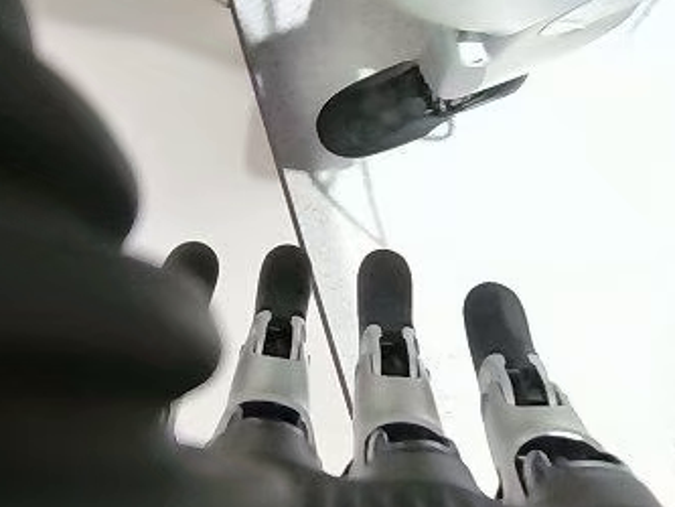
Question: Pixel (x=430, y=280) to pixel (x=611, y=388), how far? Measure in cm. Format: JSON
Answer: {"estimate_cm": 19.6}

Question: Say the depth of pixel (x=552, y=282). Measure in cm. Format: JSON
Answer: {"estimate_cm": 59.3}

Question: Need depth of pixel (x=627, y=211) from the camera. Measure in cm. Format: JSON
Answer: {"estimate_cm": 57.1}

